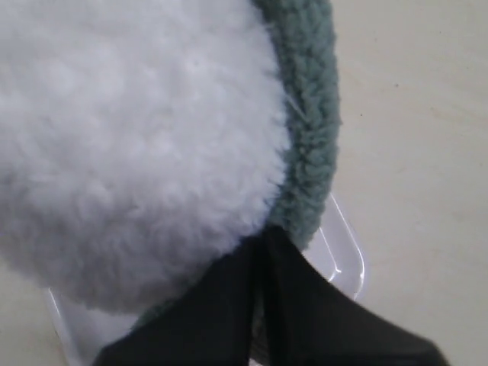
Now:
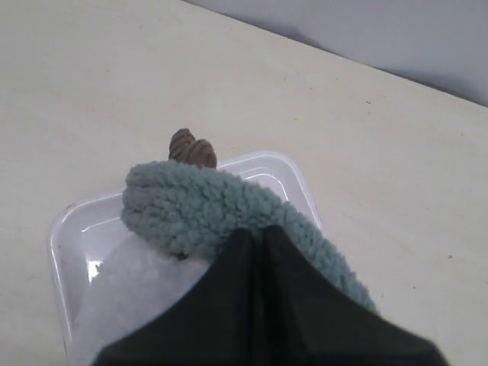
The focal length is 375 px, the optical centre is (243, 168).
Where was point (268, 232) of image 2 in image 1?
on the gripper
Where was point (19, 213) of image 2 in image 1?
out of view
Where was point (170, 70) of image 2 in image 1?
out of view
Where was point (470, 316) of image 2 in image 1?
[416, 142]
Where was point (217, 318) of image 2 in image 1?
on the gripper
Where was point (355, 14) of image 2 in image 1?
out of view
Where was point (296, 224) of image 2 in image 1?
moved
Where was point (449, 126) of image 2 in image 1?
out of view
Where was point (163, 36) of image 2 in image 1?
out of view
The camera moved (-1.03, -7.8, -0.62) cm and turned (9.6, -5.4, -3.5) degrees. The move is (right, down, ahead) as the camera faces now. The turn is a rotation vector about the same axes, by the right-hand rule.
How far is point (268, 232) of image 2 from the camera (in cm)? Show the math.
Match in image 1: it moves with the camera, so can't triangulate
Depth by eye: about 11.1 cm
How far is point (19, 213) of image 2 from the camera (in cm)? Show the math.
Match in image 1: out of view, so can't triangulate
Depth by eye: about 27.4 cm
